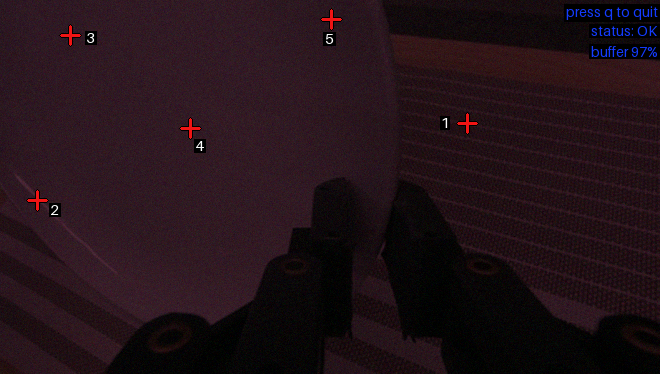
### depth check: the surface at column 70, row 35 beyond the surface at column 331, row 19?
yep

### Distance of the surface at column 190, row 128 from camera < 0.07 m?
nope

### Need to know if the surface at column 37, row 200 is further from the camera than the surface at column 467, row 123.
nope

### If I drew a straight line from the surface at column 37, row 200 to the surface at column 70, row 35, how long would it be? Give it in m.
0.081 m

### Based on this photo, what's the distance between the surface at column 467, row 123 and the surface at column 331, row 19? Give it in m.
0.191 m

